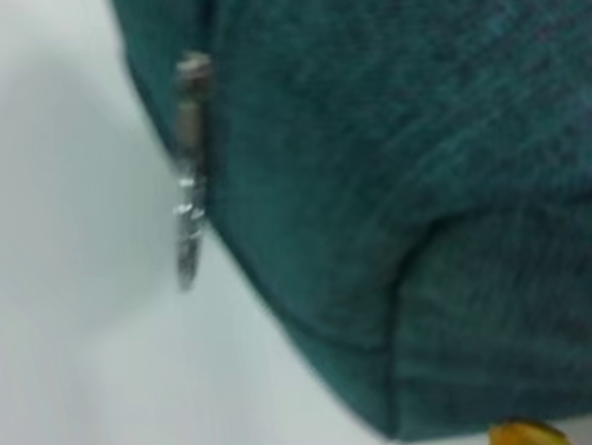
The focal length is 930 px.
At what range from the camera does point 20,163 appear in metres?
0.317

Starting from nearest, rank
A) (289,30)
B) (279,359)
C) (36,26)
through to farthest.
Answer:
(289,30) → (279,359) → (36,26)

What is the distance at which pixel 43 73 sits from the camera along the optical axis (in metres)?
0.327

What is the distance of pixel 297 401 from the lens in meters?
0.274

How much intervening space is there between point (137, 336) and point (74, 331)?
2.1 cm

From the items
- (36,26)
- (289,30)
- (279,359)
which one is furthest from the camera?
(36,26)

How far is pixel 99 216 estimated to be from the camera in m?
0.306

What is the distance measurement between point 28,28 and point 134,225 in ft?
0.292

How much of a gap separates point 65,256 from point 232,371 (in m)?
0.070

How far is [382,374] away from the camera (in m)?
0.189

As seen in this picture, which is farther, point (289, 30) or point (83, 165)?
point (83, 165)

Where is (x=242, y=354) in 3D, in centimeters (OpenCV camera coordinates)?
(-1.6, 4.0, 28.2)

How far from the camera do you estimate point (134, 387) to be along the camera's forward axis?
28.5cm

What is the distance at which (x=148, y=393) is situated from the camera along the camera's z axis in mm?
284

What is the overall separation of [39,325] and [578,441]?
16.6cm

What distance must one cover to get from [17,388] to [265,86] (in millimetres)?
203

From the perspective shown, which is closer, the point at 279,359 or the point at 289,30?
the point at 289,30

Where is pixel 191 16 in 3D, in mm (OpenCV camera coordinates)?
(-15, -30, 137)

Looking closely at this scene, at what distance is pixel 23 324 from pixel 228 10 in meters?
0.204

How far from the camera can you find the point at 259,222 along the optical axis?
154mm

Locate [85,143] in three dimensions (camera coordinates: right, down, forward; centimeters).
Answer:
(-7.1, -2.7, 31.5)

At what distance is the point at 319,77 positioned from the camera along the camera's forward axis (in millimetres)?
112
